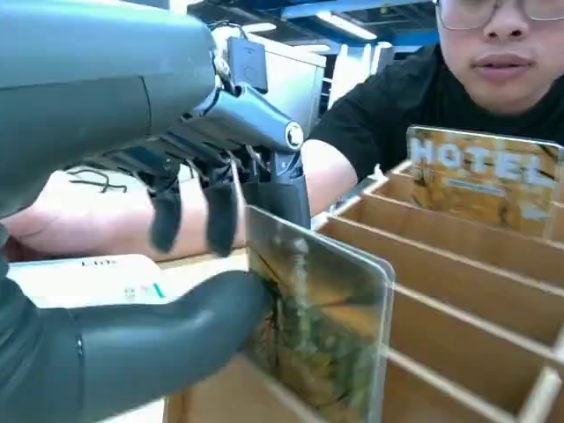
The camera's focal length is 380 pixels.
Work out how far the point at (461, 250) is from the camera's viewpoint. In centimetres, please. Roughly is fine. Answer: The point at (461, 250) sits about 15 cm away.
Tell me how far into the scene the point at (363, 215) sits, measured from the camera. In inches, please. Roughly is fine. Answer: About 7 in from the camera.
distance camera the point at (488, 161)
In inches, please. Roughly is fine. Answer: The depth is 5 in.
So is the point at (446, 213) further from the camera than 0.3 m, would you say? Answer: No
